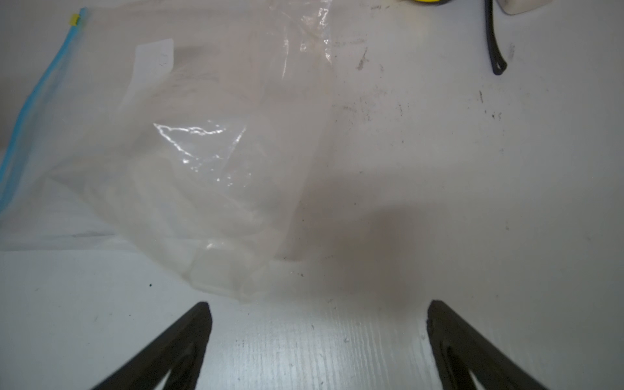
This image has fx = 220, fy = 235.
Measure the gap from the fingertips to the blue zipper. Answer: approximately 16.3 inches
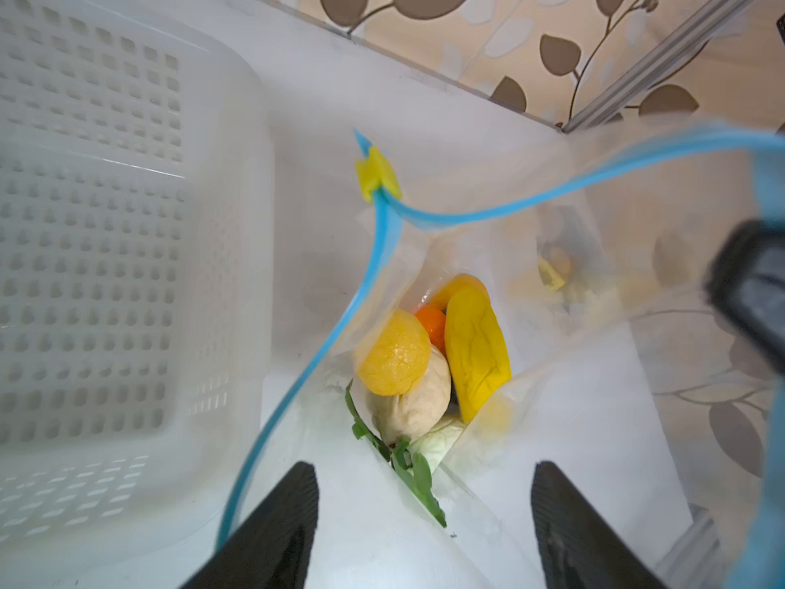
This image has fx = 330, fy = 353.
Measure the gap from the fingertips to the yellow lemon at <393, 366>. Answer: approximately 4.9 inches
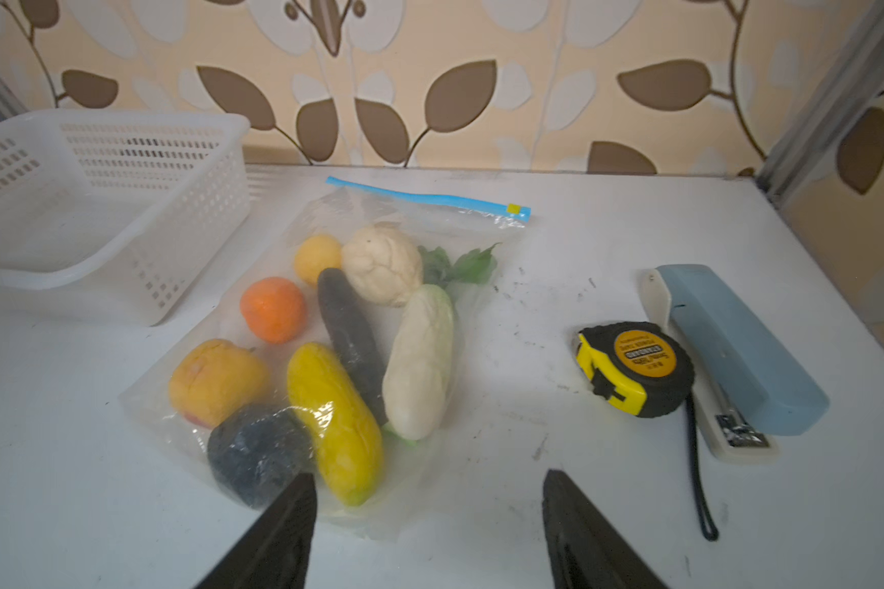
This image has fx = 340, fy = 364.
Measure the gap from the fingertips to the food at <327, 403>. Answer: approximately 6.2 inches
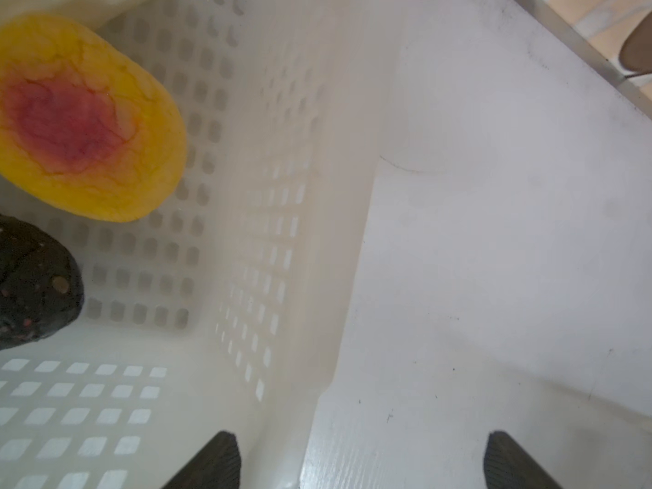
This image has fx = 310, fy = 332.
Measure the gap from the fingertips to the dark eggplant. Answer: approximately 5.5 inches
